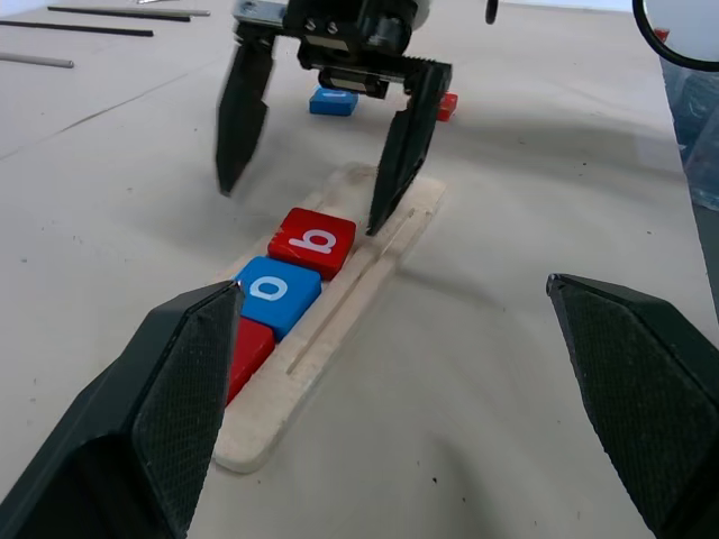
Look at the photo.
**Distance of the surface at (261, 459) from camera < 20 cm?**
Yes

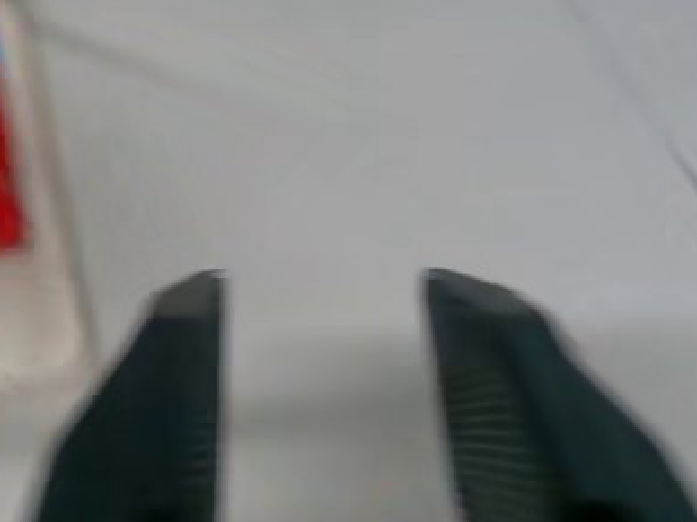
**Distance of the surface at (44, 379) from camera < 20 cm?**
Yes

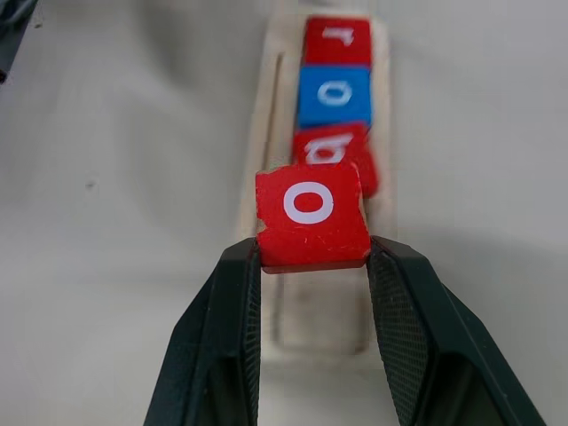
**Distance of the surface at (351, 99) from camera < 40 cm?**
Yes

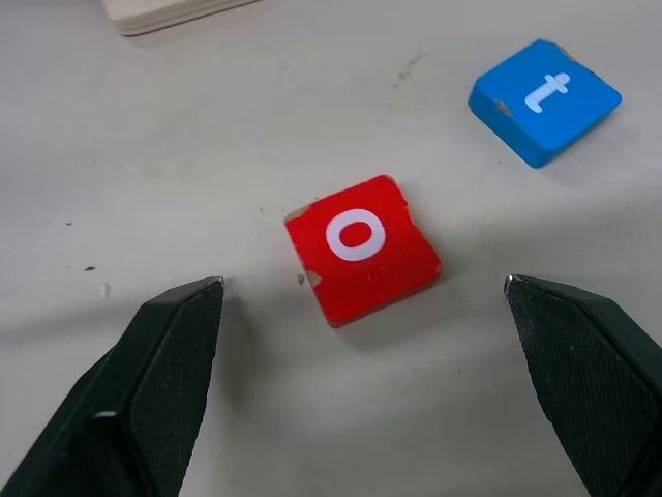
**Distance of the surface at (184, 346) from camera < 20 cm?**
Yes

